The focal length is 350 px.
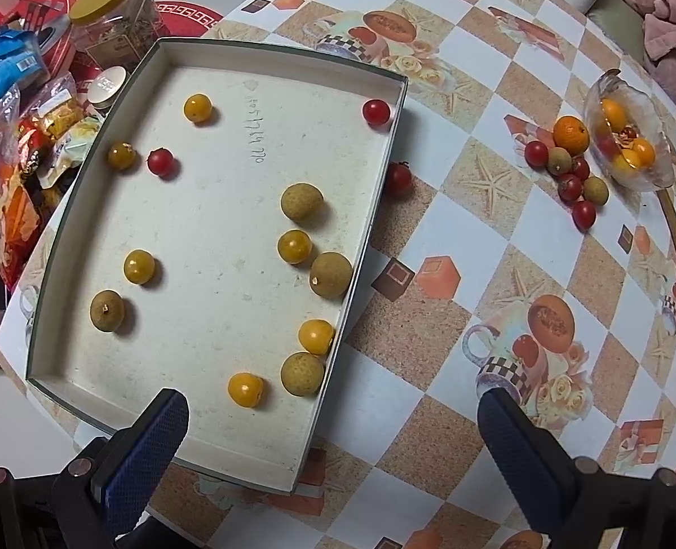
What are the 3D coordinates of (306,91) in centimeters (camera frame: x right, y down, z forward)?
(-2.4, -14.4, 24.5)

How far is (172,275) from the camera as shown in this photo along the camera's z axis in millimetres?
216

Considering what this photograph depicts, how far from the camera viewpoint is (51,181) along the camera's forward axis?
321 mm

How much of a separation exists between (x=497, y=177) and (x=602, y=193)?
0.105 m

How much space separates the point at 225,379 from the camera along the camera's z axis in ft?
0.686

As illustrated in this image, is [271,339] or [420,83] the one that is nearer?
[271,339]

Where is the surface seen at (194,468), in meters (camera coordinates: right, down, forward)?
(-0.086, 0.116, 0.172)

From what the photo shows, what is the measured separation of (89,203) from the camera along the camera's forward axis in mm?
210

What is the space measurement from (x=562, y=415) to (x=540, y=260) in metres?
0.128

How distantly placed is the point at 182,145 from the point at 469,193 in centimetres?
22.0

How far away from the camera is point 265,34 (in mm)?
257

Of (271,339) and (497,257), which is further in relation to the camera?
(497,257)

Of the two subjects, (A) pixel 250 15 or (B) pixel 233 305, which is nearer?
(B) pixel 233 305

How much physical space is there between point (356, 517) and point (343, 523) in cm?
1.0

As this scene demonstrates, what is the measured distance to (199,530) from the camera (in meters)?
0.189

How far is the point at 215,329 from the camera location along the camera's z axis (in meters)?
0.213

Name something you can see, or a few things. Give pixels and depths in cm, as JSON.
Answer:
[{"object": "shallow white tray", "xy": [58, 376], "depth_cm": 19.6}]

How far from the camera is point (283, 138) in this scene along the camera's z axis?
0.236 m
